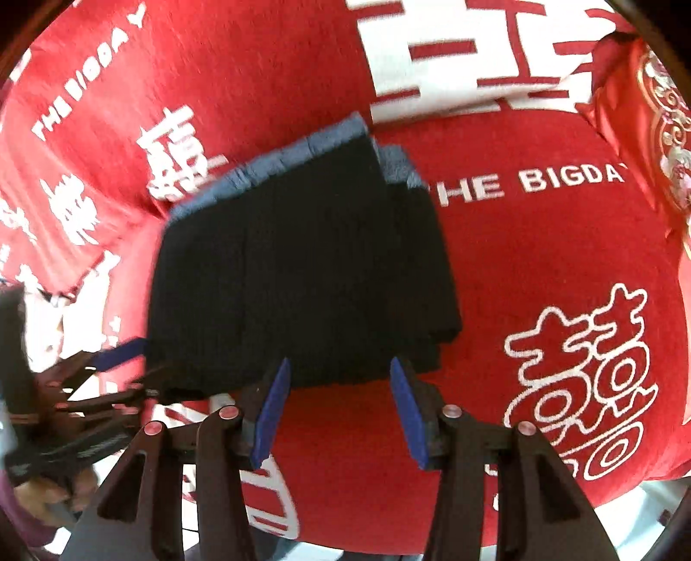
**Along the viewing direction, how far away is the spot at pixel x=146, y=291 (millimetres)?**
roughly 367 millimetres

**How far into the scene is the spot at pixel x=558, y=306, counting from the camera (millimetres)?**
roughly 151 millimetres

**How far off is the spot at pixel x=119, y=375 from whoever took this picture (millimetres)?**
roughly 341 millimetres

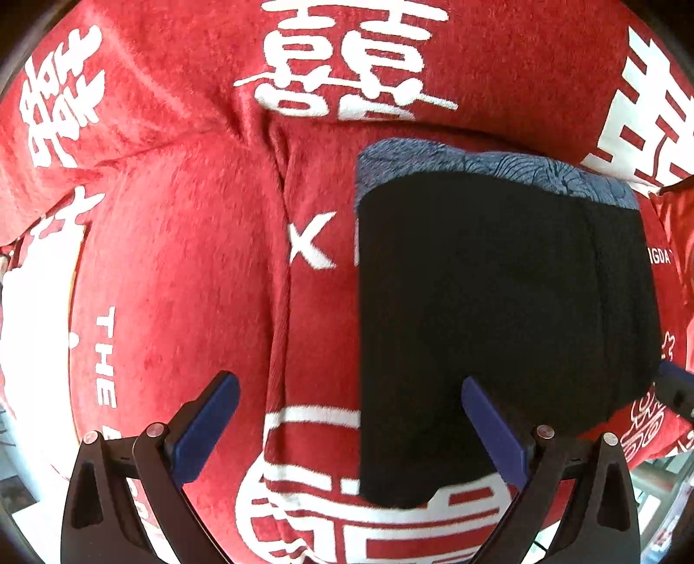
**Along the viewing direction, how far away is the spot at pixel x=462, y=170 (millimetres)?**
roughly 132 millimetres

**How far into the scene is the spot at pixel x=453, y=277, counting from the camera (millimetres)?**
roughly 129 millimetres

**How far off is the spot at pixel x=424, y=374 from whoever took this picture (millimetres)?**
roughly 121 millimetres

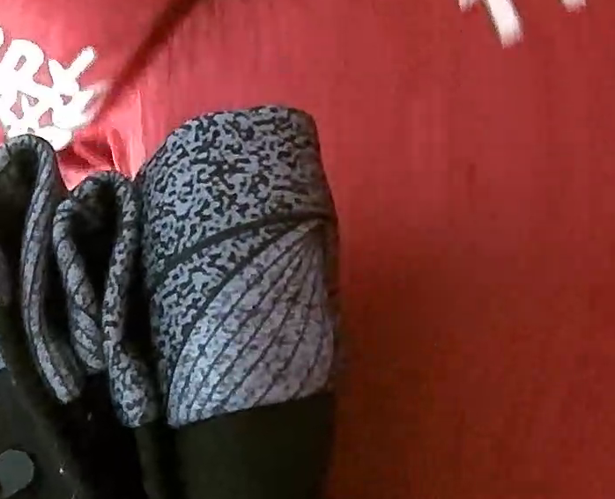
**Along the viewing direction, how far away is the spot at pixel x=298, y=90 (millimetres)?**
roughly 234 millimetres

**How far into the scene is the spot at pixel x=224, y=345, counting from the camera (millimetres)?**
roughly 88 millimetres

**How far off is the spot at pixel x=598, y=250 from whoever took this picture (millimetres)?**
roughly 134 millimetres

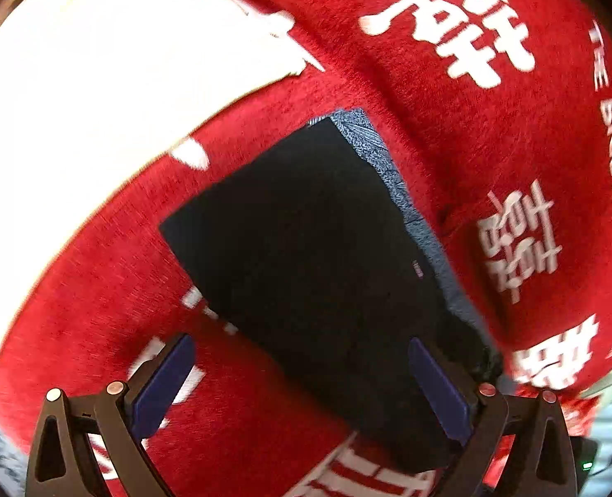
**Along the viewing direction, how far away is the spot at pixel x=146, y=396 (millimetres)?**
roughly 62 millimetres

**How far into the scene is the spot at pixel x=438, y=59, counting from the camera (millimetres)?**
roughly 171 millimetres

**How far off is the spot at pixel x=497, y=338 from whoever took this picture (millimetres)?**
roughly 375 millimetres

